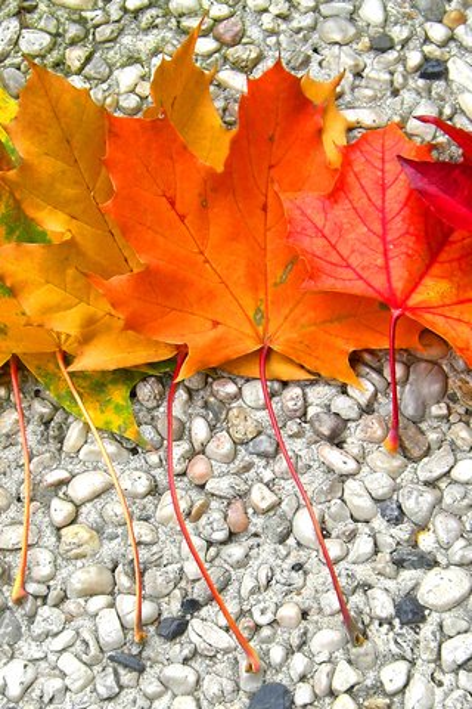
Can I get the width of the flat stone at (90, 581)? A rough figure will do.
=> 1 centimeter
From end to end, how long is the pebble at (422, 389)? A rough figure will do.
=> 2 centimeters
Across, is the maple leaf at (230, 241) bigger than 23 centimeters?
=> Nope
How much length does the leaf stem at (185, 532) have? A rough figure will do.
=> 11 centimeters
